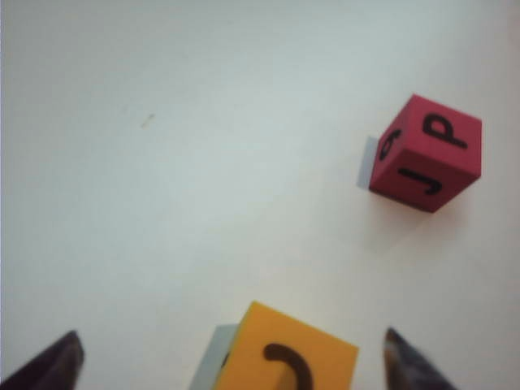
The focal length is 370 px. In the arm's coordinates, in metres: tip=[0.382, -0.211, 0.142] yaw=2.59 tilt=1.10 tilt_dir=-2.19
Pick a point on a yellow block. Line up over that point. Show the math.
Yellow block: at (279, 353)
Where the gripper would land: (219, 377)
Error right in the picture ≈ 0.023 m
Error up in the picture ≈ 0.010 m
Picture right, in the arm's axes = (cos(yaw), sin(yaw)) = (cos(2.59), sin(2.59)) = (-0.852, 0.524)
Picture up, in the arm's axes = (-sin(yaw), cos(yaw)) = (-0.524, -0.852)
Move = error right * picture right + error up * picture up = 0.023 * (-0.852, 0.524) + 0.010 * (-0.524, -0.852) = (-0.025, 0.004) m
Goal = tip + move = (0.382, -0.211) + (-0.025, 0.004) = (0.357, -0.207) m
Distance to move = sqrt((-0.025)^2 + 0.004^2) = 0.025 m
Lined up before the move (within 0.02 m)? 0.025 >= 0.02, so no
